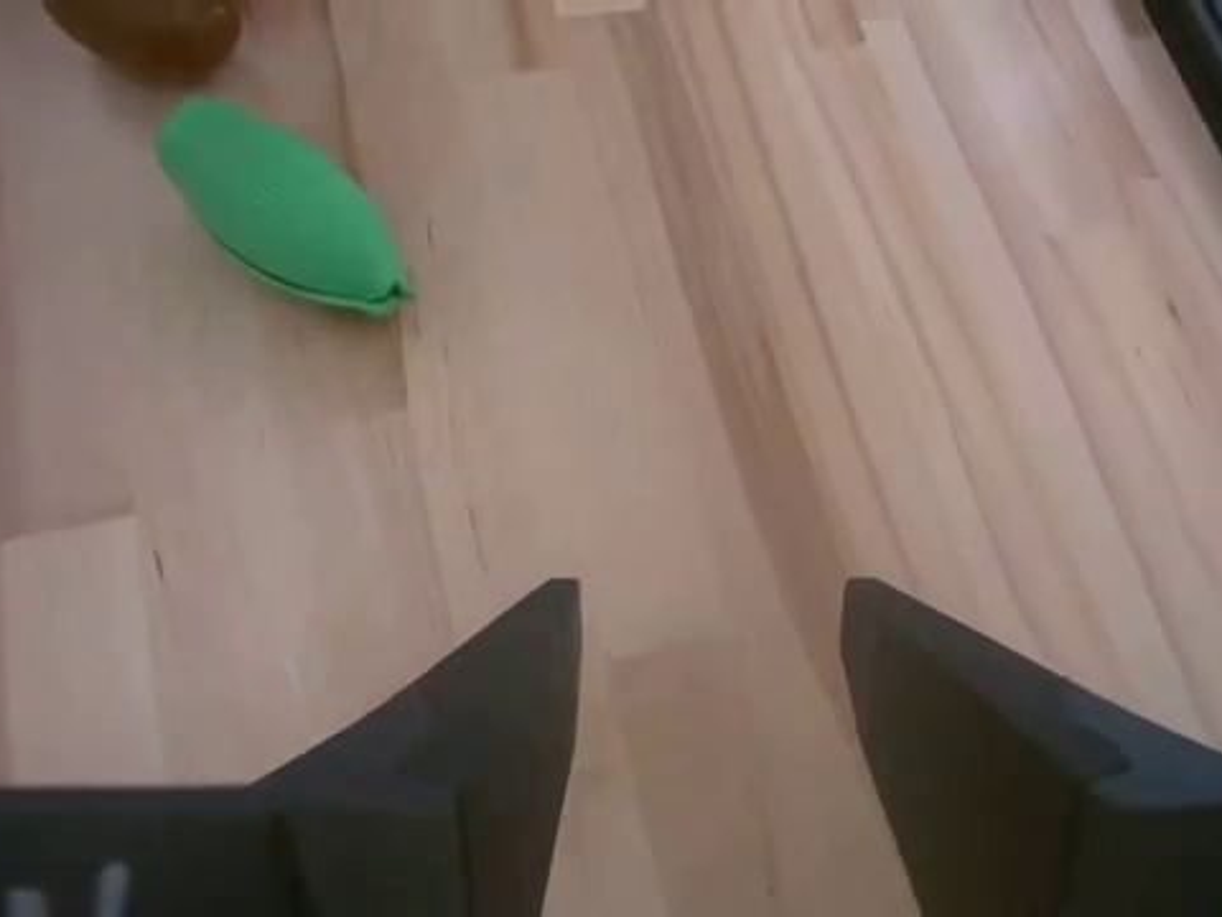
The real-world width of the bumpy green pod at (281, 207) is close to 4 cm.
